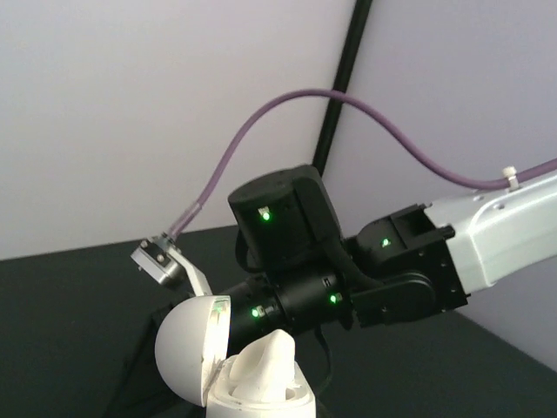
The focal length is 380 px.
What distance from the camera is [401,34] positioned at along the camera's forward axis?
33.40 inches

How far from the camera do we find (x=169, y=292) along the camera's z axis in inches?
23.76

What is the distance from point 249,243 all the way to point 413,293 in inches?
4.46

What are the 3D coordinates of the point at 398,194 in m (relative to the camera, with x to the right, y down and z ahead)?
(0.276, -0.033, 0.893)

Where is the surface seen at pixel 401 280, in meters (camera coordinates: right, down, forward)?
(0.079, 0.046, 0.247)

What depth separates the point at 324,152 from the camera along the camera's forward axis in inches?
40.25

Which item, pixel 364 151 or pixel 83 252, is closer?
pixel 83 252

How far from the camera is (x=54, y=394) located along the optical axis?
393mm

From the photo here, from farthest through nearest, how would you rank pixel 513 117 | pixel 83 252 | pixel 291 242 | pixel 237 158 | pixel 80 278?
pixel 237 158
pixel 513 117
pixel 83 252
pixel 80 278
pixel 291 242

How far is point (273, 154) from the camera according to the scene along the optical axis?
924 mm

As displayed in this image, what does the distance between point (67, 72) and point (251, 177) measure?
454 mm

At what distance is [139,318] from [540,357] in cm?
71.3

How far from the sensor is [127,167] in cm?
68.2

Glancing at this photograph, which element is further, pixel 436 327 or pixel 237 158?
pixel 237 158

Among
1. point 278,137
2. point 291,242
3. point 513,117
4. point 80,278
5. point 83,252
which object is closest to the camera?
point 291,242

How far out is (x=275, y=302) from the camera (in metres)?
0.276

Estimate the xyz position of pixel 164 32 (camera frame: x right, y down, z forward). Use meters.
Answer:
(-0.192, -0.297, 0.629)

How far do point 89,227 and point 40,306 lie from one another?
7.98 inches

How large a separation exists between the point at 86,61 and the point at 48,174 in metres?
0.190

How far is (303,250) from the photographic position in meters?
0.264

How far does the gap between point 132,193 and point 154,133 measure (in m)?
0.122

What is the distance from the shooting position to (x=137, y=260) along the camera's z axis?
296 mm
